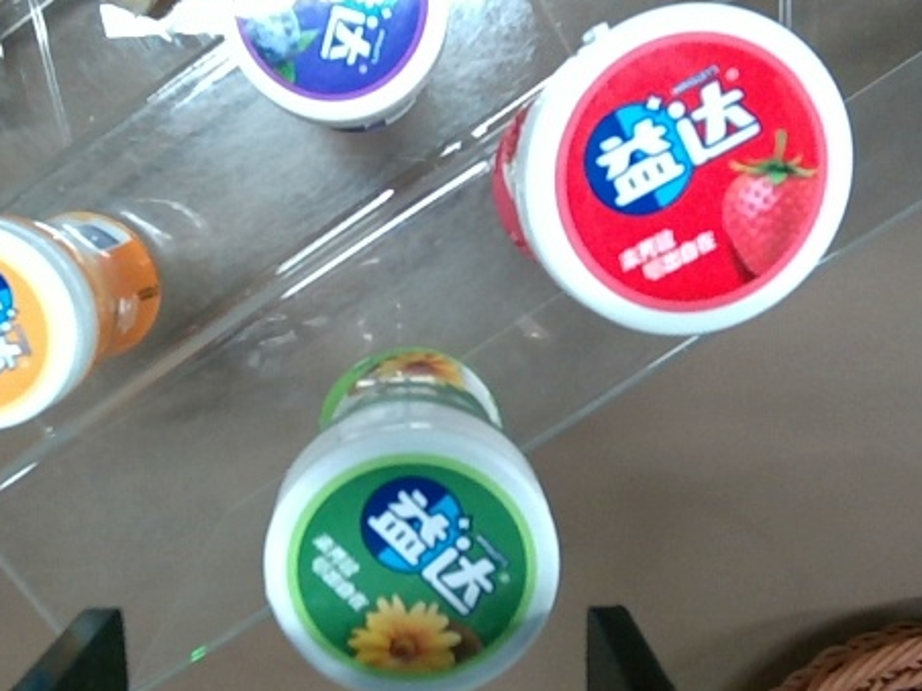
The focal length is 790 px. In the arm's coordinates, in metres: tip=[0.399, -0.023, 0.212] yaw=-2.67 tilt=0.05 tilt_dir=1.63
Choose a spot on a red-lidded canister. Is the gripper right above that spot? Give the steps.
Red-lidded canister: at (684, 166)
Going straight down, the gripper lands at: (363, 615)
Error right in the image ≈ 0.057 m
Error up in the image ≈ 0.085 m
Image right, in the arm's axes = (cos(yaw), sin(yaw)) = (cos(-2.67), sin(-2.67)) = (-0.891, -0.454)
Image up, in the arm's axes = (-sin(yaw), cos(yaw)) = (0.454, -0.891)
Move = error right × image right + error up × image up = 0.057 × (-0.891, -0.454) + 0.085 × (0.454, -0.891) = (-0.012, -0.102) m
New position = tip + move = (0.399, -0.023) + (-0.012, -0.102) = (0.387, -0.125) m
Length of the move = √((-0.012)² + (-0.102)²) = 0.103 m
Lined up (within 0.02 m)? 0.103 ≥ 0.02, so no
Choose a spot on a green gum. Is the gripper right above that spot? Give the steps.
Green gum: at (408, 559)
Going straight down, the gripper lands at: (363, 615)
Error right in the image ≈ 0.010 m
Error up in the image ≈ 0.017 m
Image right, in the arm's axes = (cos(yaw), sin(yaw)) = (cos(-2.67), sin(-2.67)) = (-0.891, -0.454)
Image up, in the arm's axes = (-sin(yaw), cos(yaw)) = (0.454, -0.891)
Move = error right × image right + error up × image up = 0.010 × (-0.891, -0.454) + 0.017 × (0.454, -0.891) = (-0.001, -0.020) m
New position = tip + move = (0.399, -0.023) + (-0.001, -0.020) = (0.398, -0.043) m
Length of the move = √((-0.001)² + (-0.020)²) = 0.02002 m
Lined up (within 0.02 m)? 0.02002 ≥ 0.02, so no
